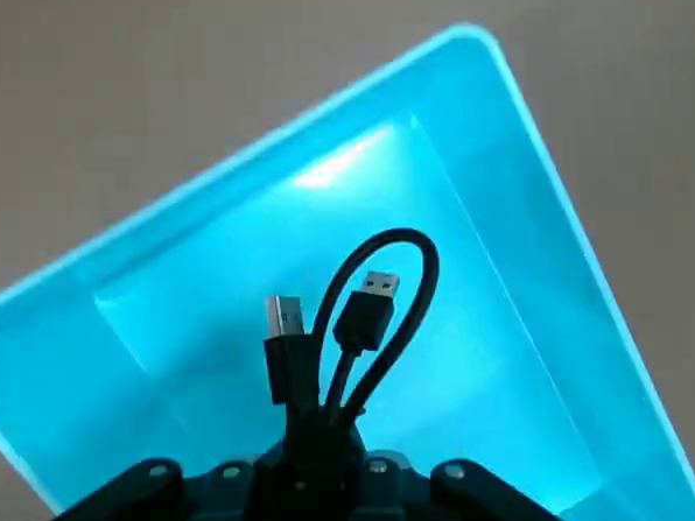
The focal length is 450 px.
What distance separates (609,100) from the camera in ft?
0.878

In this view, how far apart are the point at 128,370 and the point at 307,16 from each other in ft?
0.731

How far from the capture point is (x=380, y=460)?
0.111 meters

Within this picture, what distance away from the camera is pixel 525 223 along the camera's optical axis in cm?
22.0

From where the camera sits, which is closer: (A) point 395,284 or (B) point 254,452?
(A) point 395,284

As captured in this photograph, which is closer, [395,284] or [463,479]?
[463,479]

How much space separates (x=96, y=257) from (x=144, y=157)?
7.9cm

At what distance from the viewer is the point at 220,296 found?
0.877ft

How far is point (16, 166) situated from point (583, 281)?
0.296 meters

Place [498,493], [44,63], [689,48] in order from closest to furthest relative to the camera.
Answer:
[498,493] < [44,63] < [689,48]

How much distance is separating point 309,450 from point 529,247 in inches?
6.44

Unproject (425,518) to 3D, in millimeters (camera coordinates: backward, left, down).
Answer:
(-94, -17, 55)

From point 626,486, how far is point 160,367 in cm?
30.3

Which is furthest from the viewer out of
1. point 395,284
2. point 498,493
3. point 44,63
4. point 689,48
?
point 689,48

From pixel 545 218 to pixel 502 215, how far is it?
0.118 ft

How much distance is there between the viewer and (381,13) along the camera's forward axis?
0.250m

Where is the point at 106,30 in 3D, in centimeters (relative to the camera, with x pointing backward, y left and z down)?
(-24.1, 12.7, -12.1)

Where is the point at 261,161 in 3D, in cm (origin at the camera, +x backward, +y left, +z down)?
(-21.5, 4.0, -4.7)

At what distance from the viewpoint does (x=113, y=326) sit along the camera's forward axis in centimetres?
26.5

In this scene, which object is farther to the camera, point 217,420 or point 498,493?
point 217,420

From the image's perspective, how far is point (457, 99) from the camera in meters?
0.215

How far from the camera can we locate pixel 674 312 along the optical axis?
0.960 feet

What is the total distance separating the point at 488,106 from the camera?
19.4cm
